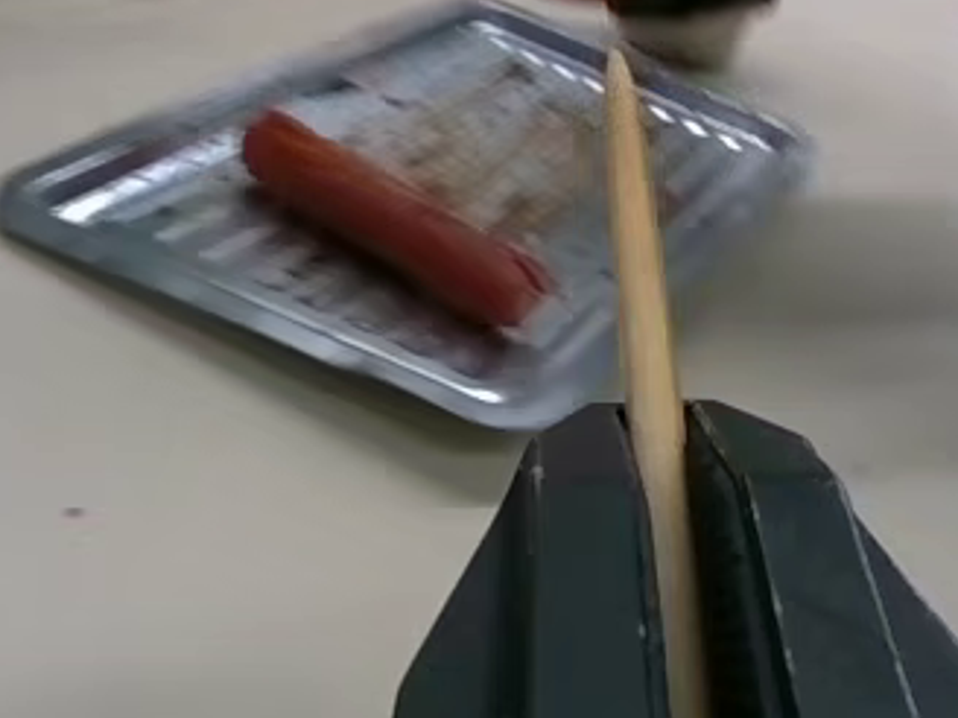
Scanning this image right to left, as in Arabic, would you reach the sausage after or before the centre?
after
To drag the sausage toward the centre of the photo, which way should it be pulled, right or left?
right
